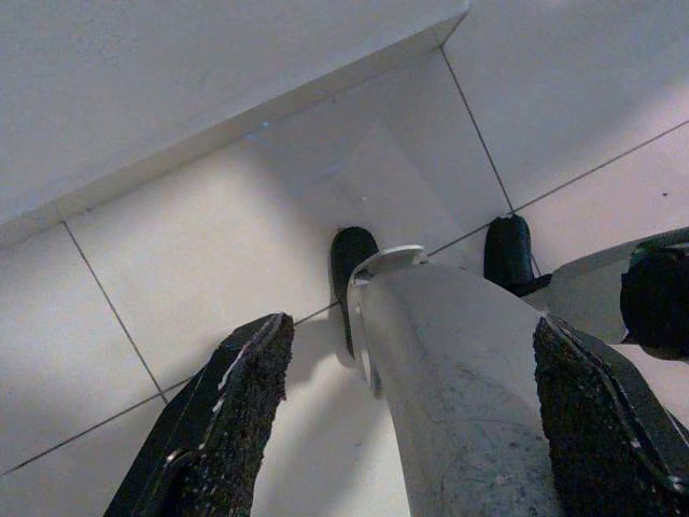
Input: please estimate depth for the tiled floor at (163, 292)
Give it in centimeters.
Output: Roughly 57.6 centimeters.
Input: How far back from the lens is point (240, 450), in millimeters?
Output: That's 83 millimeters.
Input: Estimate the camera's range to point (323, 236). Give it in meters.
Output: 0.603 meters from the camera.
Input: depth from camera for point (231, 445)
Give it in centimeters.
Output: 7.9 centimeters from the camera.
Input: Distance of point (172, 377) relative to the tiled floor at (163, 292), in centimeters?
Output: It comes to 11.4 centimeters.
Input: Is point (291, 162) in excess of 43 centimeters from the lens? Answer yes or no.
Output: yes
